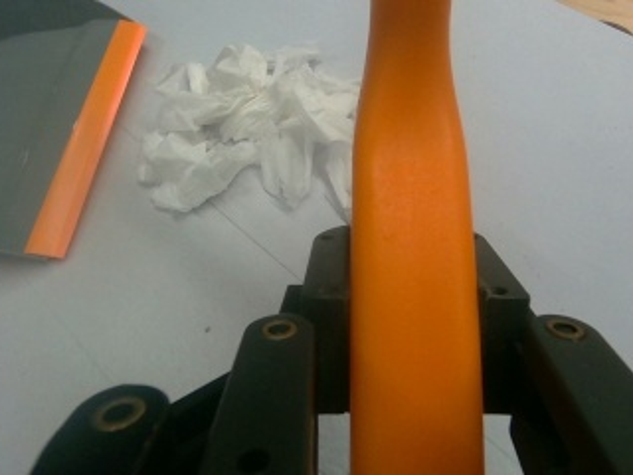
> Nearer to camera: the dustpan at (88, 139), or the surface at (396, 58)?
surface at (396, 58)
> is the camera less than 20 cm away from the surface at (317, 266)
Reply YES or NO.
YES
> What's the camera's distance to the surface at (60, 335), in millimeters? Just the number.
214
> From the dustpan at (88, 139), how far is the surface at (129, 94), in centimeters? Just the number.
5.4
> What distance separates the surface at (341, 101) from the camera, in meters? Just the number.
0.243
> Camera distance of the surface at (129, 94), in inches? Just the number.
11.5
